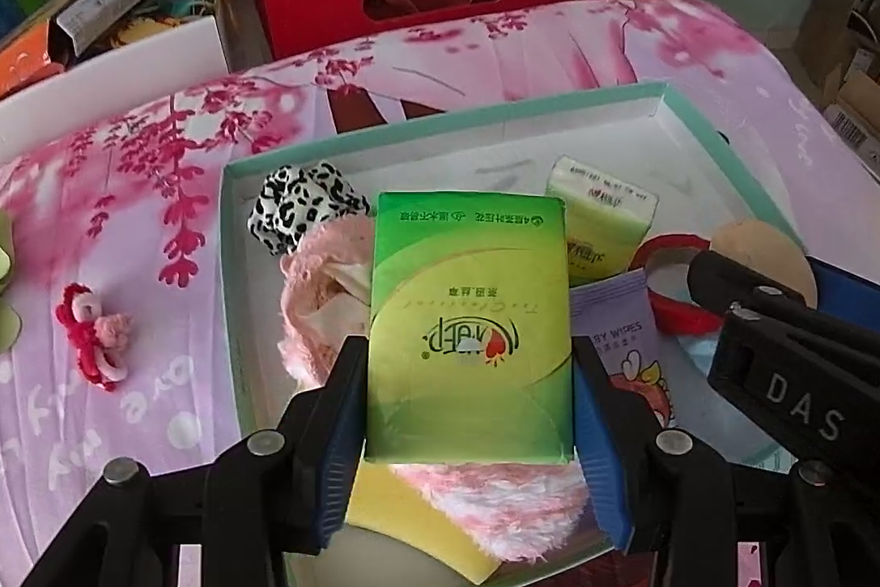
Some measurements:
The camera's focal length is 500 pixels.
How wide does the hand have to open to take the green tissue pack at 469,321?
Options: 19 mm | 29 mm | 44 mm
44 mm
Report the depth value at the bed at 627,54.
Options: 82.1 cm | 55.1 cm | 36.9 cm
36.9 cm
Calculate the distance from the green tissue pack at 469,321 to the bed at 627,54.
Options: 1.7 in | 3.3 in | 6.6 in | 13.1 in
13.1 in
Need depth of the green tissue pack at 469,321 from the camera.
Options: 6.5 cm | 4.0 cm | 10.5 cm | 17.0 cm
10.5 cm
